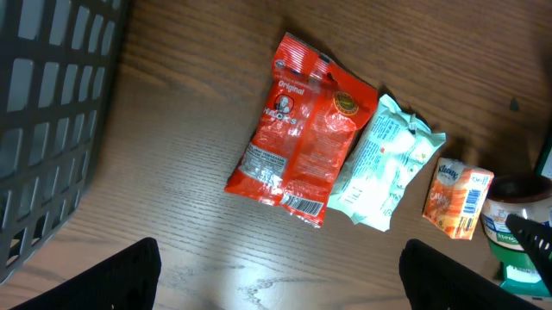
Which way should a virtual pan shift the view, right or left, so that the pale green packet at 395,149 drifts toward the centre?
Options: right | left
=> right
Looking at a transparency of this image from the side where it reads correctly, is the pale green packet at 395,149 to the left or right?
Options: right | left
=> right
